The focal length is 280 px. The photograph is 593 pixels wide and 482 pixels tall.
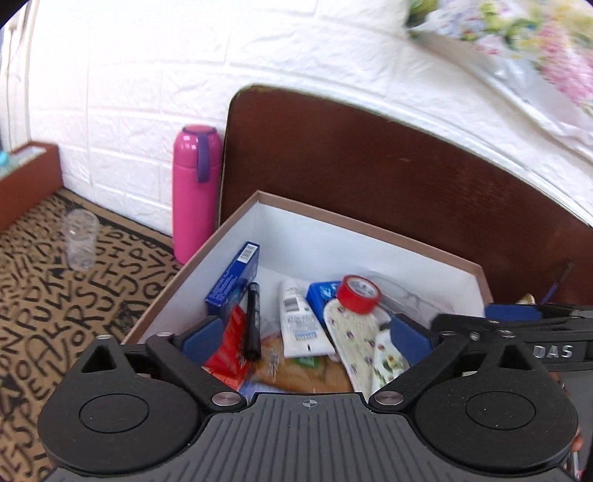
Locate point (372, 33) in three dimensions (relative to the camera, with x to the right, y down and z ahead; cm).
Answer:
(7.0, -23.6, 22.6)

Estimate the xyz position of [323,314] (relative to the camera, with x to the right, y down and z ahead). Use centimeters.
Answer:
(1.7, 6.7, 29.2)

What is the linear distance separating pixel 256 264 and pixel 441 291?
0.253 meters

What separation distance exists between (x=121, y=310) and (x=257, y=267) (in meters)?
0.200

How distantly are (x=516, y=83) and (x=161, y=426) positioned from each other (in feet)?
1.243

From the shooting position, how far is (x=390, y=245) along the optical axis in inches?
13.03

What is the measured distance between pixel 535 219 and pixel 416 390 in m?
0.344

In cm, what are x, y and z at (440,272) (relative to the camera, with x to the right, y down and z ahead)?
(17.2, 2.7, 32.9)

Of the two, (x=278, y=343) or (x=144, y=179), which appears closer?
(x=278, y=343)

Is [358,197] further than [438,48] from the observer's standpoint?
Yes

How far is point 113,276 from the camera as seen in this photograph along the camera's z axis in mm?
327

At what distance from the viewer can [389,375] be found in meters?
0.230

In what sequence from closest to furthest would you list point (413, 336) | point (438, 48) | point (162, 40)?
point (413, 336) < point (438, 48) < point (162, 40)

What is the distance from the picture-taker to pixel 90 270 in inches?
12.57

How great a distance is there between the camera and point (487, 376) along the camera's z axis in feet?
0.200

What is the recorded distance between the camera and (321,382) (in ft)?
0.762

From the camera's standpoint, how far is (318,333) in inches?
10.51

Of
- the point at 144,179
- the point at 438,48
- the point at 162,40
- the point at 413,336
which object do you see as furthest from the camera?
the point at 144,179

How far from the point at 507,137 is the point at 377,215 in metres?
0.199

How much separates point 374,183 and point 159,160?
0.321 m

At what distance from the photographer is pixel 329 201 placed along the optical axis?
33.4cm

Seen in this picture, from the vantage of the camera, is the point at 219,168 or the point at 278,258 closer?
the point at 219,168

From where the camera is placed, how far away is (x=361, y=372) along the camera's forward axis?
239 millimetres
